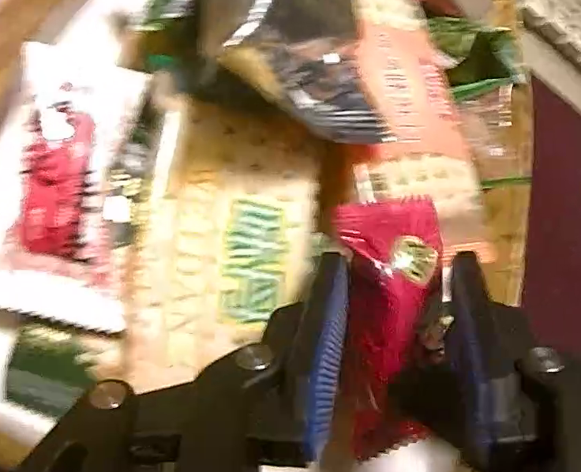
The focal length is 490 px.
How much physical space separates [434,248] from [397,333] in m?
0.024

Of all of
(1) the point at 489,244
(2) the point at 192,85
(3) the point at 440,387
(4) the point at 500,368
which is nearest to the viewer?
(4) the point at 500,368

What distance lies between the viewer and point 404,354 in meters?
0.116

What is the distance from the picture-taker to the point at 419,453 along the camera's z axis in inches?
6.44

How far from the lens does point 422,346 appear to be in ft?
0.384

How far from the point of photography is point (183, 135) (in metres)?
0.121

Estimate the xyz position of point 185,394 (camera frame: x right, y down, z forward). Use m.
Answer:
(-0.019, 0.027, 0.080)

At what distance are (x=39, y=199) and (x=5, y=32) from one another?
0.145 ft

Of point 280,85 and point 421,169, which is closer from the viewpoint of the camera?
point 280,85

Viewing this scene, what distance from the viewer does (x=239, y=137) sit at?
0.424 ft

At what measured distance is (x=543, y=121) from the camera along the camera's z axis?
0.271m

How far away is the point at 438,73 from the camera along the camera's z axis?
0.571 feet

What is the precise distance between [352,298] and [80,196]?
0.073m

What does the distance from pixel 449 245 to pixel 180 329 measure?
0.097 metres

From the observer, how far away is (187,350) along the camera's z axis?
0.372 feet

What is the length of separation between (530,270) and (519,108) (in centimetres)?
8.4

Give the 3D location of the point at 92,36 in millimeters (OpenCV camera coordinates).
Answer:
(-73, -65, 151)

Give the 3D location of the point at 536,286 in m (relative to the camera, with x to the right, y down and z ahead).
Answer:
(0.122, 0.029, 0.223)

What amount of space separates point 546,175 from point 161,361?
9.37 inches

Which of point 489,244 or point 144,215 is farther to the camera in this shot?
point 489,244

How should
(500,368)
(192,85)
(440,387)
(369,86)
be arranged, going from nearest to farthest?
(500,368), (440,387), (192,85), (369,86)

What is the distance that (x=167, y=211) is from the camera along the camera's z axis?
116 mm

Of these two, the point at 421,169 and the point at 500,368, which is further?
the point at 421,169
